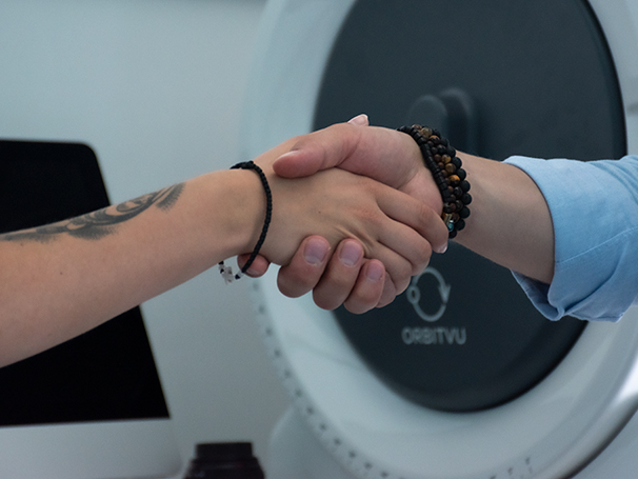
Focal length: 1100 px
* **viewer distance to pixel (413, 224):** 0.682 m
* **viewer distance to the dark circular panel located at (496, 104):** 0.827 m
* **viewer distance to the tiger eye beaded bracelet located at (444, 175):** 0.676 m
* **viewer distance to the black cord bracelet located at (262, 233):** 0.639 m
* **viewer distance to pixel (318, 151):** 0.650 m
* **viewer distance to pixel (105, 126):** 1.101 m
